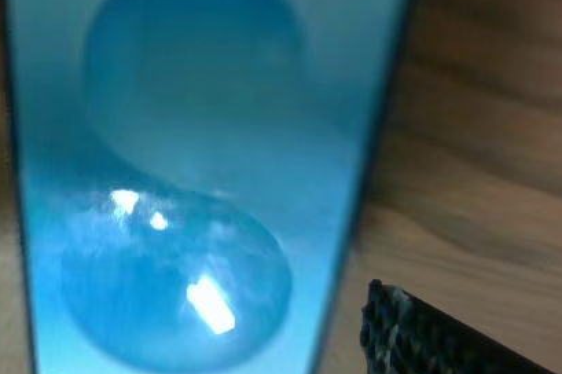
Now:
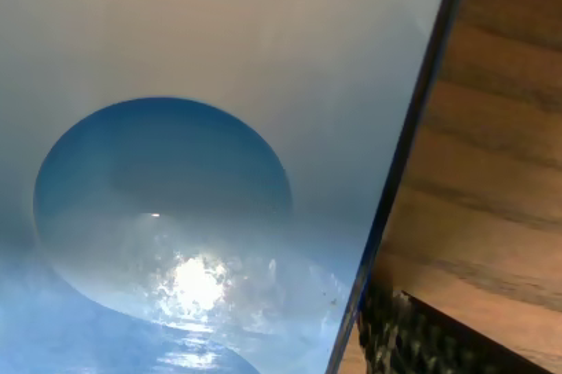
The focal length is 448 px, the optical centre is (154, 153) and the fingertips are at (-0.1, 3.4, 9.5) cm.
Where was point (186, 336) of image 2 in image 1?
[210, 202]
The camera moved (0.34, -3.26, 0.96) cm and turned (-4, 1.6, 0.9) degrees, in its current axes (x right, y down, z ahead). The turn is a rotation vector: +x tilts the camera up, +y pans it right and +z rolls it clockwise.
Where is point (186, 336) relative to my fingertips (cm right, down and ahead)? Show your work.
Match in image 1: (210, 202)
Lens distortion: small
Corrected for the turn = (210, 202) rotated by (4, -1.6, -0.9) degrees = (198, 170)
Parallax in y = 170 - 336 = -166 px
Pixels from centre = 170 - 153 = 17 px
Depth = (focal length × move down - pixels from centre × move ahead) / parallax = (448 × (-3.26) - 17 × 0.96) / (-166) = (-1460.48 - 16.32) / (-166) = -1476.8 / (-166) = 8.9 cm
Right of the camera = (x - centre x) × depth / focal length = (186 - 154) × 8.9 / 448 = 0.6 cm
Down from the camera = (y - centre y) × depth / focal length = (336 - 153) × 8.9 / 448 = 3.6 cm
From the fingertips = (right, down, depth) - fingertips = (0.6, 3.6, 8.9) - (-0.1, 3.4, 9.5) = (0.7, 0.2, -0.6) cm
Would closing now pinch that exact spot? yes
